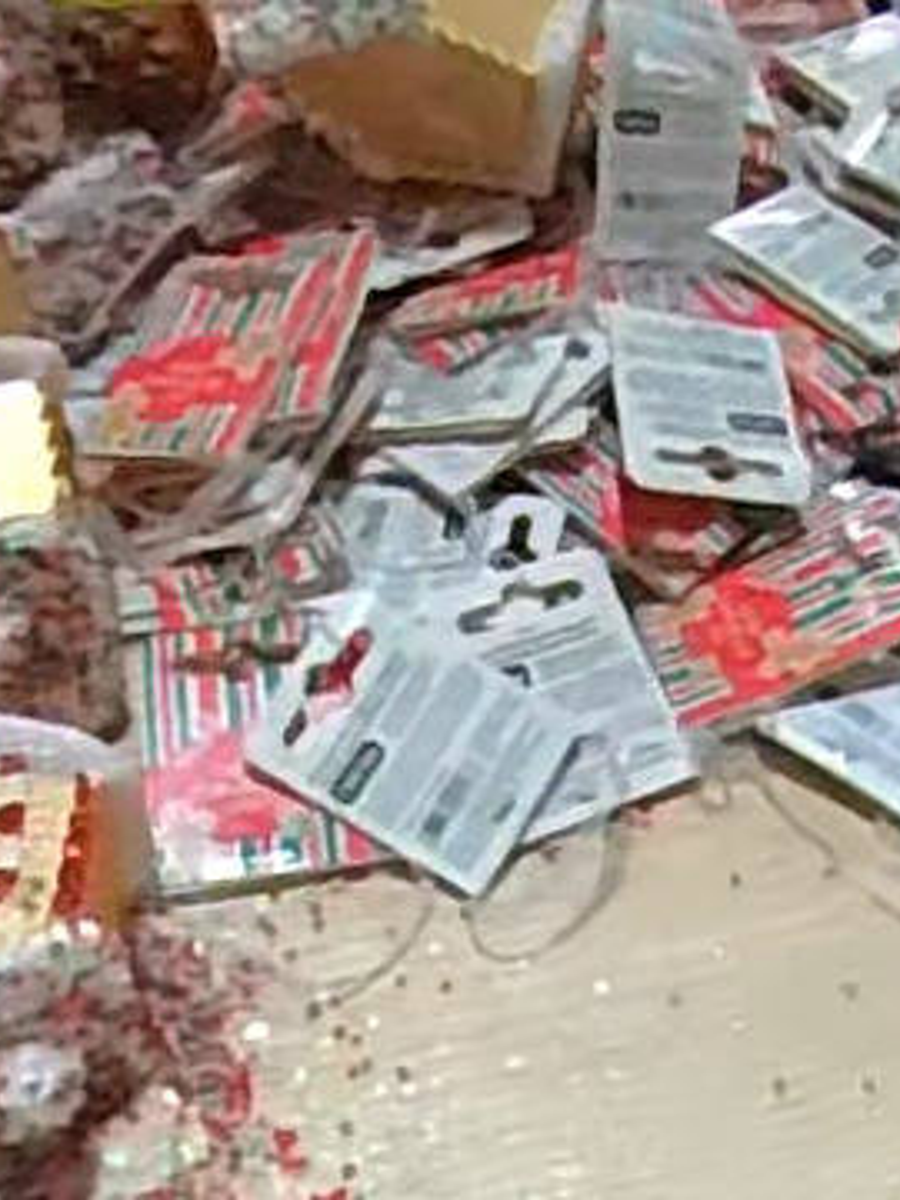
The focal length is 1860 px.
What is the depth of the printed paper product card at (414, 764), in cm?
39.5
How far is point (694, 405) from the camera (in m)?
0.43
